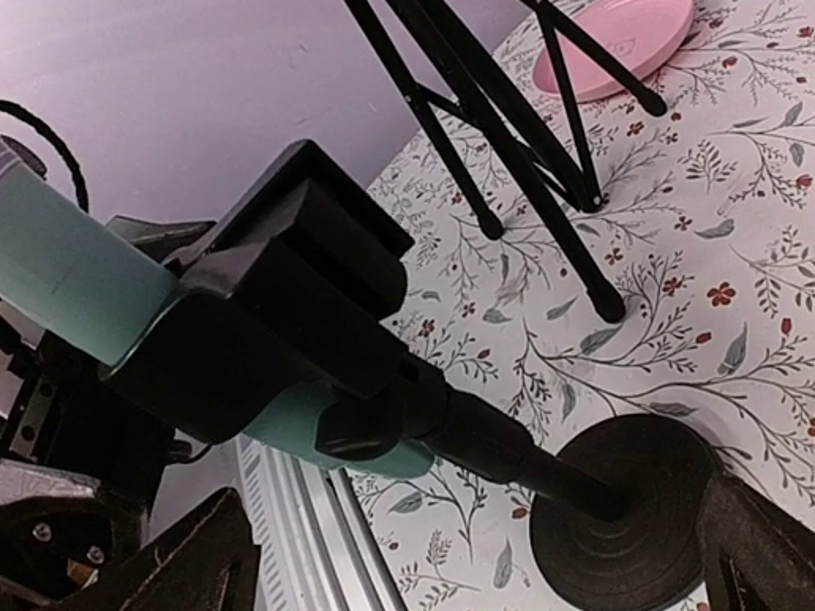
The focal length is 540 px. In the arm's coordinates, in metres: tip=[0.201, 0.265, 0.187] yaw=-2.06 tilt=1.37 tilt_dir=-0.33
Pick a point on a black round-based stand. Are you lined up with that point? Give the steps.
Black round-based stand: at (632, 566)
Going straight down, the gripper lands at: (727, 603)
Offset right in the picture ~ -0.037 m
Offset up in the picture ~ 0.028 m
Picture right, in the arm's axes = (cos(yaw), sin(yaw)) = (cos(-2.06), sin(-2.06)) = (-0.470, -0.883)
Picture up, in the arm's axes = (-sin(yaw), cos(yaw)) = (0.883, -0.470)
Move = offset right * picture right + offset up * picture up = -0.037 * (-0.470, -0.883) + 0.028 * (0.883, -0.470) = (0.042, 0.020) m
Goal = tip + move = (0.201, 0.265) + (0.042, 0.020) = (0.243, 0.285) m
Length of the move = sqrt(0.042**2 + 0.020**2) = 0.047 m
Lined up (within 0.02 m)? 0.047 >= 0.02, so no
